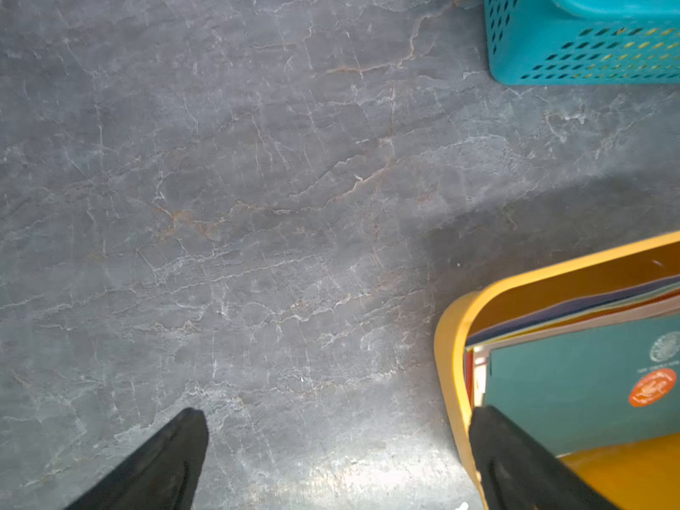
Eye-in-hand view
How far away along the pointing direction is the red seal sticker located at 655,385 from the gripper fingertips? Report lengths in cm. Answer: 7.0
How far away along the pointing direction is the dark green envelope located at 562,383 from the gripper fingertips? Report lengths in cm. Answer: 6.5
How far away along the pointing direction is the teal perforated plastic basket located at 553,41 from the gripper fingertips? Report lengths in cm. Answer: 16.2
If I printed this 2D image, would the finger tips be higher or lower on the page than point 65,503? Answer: higher
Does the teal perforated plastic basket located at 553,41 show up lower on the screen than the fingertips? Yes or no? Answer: no
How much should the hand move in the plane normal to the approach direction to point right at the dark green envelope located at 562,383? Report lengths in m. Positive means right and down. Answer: (+0.143, +0.062)
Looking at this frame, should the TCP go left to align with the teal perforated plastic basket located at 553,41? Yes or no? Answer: no
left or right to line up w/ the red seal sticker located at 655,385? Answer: right
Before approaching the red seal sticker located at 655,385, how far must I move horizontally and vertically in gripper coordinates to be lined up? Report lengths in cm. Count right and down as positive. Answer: (+21.1, +6.9)
